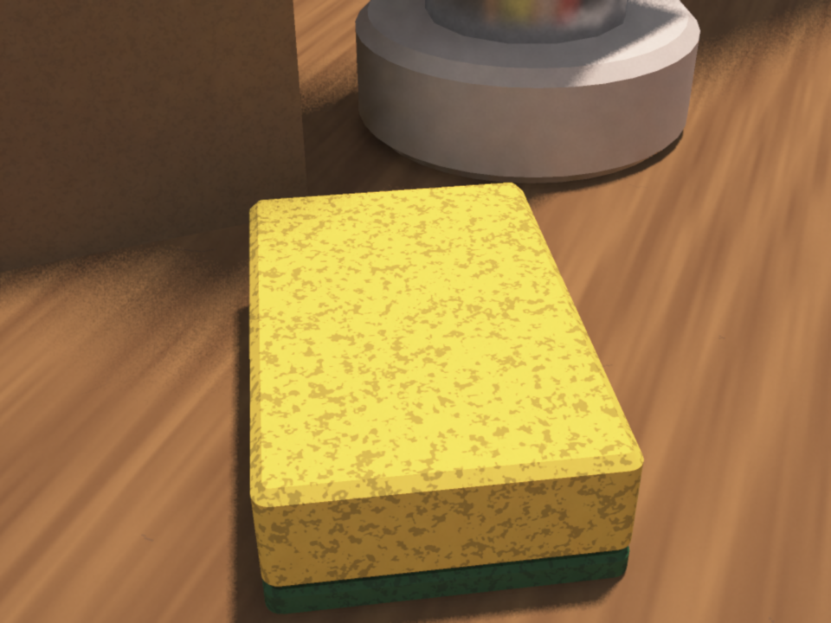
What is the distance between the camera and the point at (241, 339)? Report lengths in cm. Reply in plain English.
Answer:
Close to 24.2 centimetres.
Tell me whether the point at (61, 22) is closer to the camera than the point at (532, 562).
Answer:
no
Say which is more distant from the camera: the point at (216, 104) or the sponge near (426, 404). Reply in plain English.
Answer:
The point at (216, 104) is the more distant one.
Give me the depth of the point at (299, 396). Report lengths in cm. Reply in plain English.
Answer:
It's about 18.1 centimetres away.
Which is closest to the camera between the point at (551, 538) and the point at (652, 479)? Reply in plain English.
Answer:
The point at (551, 538).
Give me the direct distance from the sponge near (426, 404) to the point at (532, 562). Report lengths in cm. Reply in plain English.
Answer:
Approximately 3.3 centimetres.
